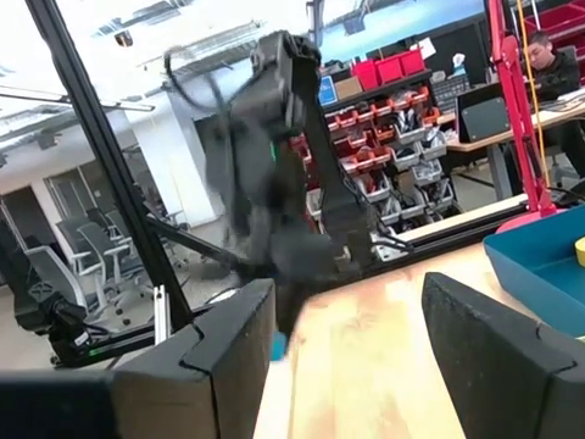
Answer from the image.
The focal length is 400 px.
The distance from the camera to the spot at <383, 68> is 2.24 m.
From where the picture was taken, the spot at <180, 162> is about 5.07 m away.
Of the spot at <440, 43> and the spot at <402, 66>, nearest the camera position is the spot at <402, 66>.
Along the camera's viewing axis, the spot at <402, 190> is 2.46 m out.
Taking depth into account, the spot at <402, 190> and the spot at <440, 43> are 3.43 m apart.
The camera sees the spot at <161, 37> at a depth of 4.50 m.
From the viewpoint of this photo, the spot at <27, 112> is 4.53 m away.
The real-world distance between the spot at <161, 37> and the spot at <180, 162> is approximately 1.47 m.
